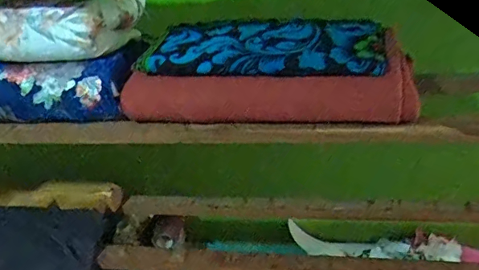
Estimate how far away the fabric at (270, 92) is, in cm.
66.4
